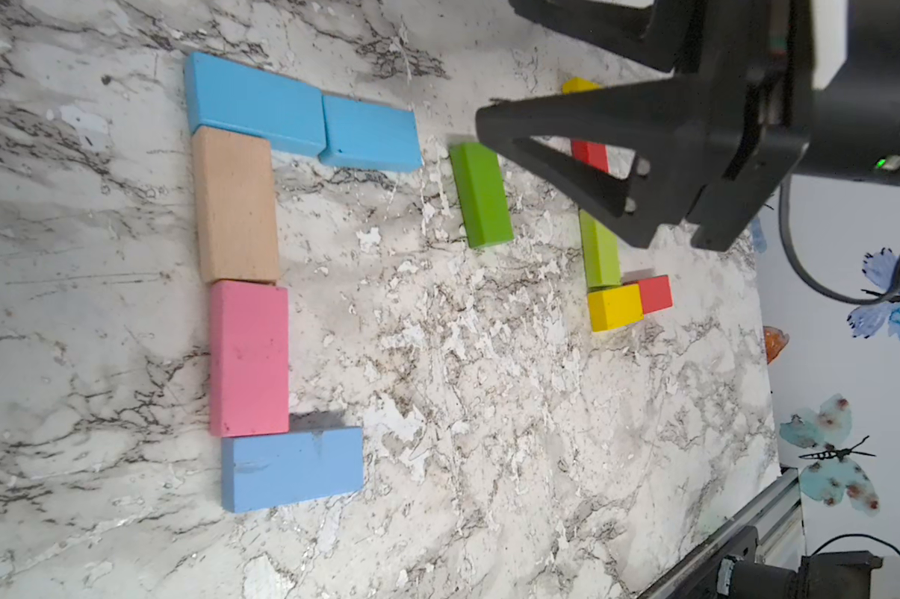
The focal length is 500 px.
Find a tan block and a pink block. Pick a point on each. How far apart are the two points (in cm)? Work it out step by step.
Tan block: pixel (237, 245), depth ≈ 21.4 cm
Pink block: pixel (248, 387), depth ≈ 20.8 cm
Difference in the image plane ≈ 5.7 cm
Depth difference = 21.4 - 20.8 = 0.6 cm
Distance = sqrt(difference in the image plane^2 + depth difference^2) = sqrt(5.7^2 + 0.6^2) = 5.7 cm
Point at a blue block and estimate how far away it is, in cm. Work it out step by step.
Position in the image: (237, 98)
Edge pixels: (186, 91), (323, 118)
Span in pixels = sqrt((323 - 186)^2 + (118 - 91)^2) = 140 px
True span ≈ 5.9 cm
Distance from the camera = focal length * true span / span in pixels = 500 * 5.9 / 140 = 21.1 cm
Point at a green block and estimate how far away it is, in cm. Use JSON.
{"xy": [482, 229], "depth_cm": 31.2}
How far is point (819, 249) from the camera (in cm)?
70.8
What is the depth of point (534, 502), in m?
0.345
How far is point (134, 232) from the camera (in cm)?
20.1
